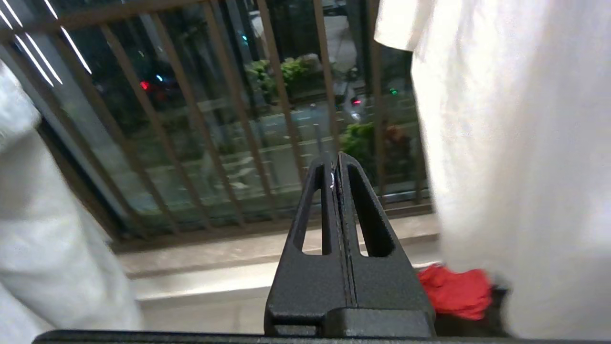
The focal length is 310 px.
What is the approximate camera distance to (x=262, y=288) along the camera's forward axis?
4.199 ft

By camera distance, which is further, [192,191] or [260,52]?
[192,191]

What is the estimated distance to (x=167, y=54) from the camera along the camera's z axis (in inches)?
33.39

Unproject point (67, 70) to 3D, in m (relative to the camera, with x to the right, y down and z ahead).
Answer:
(-0.698, -0.312, 0.903)

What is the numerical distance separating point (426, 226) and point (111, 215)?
1210 millimetres

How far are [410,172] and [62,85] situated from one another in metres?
1.163

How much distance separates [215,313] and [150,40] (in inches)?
39.63

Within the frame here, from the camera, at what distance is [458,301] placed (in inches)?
30.37

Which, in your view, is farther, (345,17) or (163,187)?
(163,187)

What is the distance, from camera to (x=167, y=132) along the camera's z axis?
1019mm

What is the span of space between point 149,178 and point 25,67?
1.555 feet

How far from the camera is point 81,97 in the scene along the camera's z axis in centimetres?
96.2

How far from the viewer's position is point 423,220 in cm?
109.1

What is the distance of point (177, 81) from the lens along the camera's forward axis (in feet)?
2.931

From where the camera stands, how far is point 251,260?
116.5cm

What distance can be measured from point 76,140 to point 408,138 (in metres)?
1.119

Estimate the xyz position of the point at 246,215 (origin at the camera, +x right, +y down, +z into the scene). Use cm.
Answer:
(-22.5, 15.0, 119.9)

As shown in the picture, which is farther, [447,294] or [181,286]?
[181,286]

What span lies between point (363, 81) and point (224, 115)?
43.8 centimetres

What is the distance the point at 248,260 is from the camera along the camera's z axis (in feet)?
3.829

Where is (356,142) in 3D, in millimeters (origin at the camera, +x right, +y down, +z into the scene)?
(172, -114, 1027)
